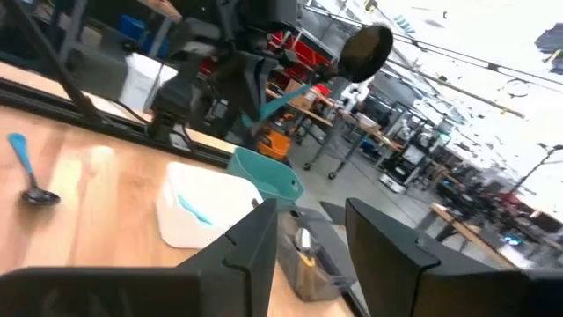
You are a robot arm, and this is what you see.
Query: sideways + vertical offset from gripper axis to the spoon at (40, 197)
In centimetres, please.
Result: 34.9 centimetres left, then 13.1 centimetres down
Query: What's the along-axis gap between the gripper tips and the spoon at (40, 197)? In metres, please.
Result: ~0.250 metres
